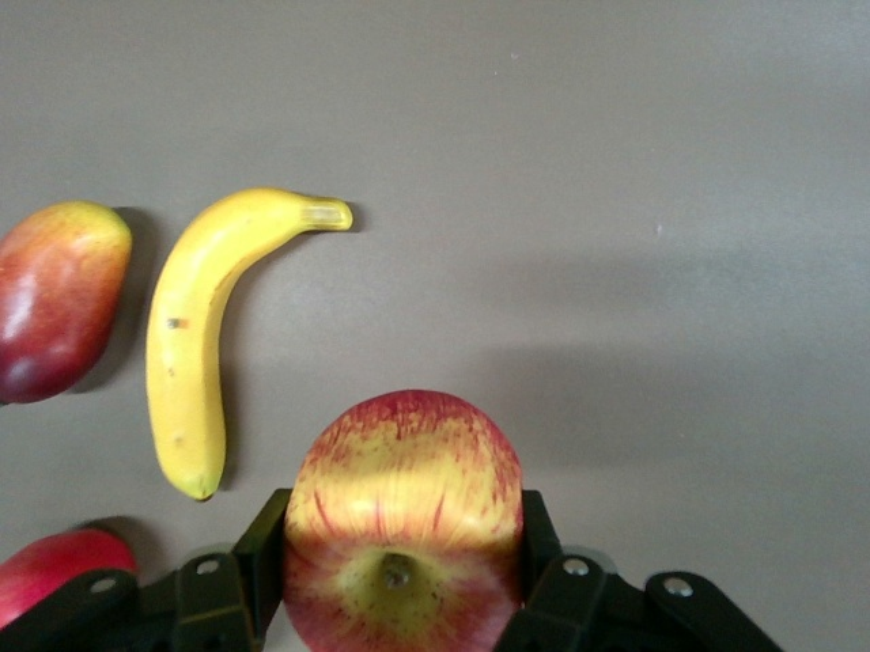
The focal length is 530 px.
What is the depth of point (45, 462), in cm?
32.8
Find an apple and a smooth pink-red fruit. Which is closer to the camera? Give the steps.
Apple: pixel (404, 469), depth: about 12.8 cm
Smooth pink-red fruit: pixel (61, 565), depth: about 28.2 cm
Comparison: 12.8 < 28.2
Answer: apple
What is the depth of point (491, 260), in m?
0.306
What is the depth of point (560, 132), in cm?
29.9
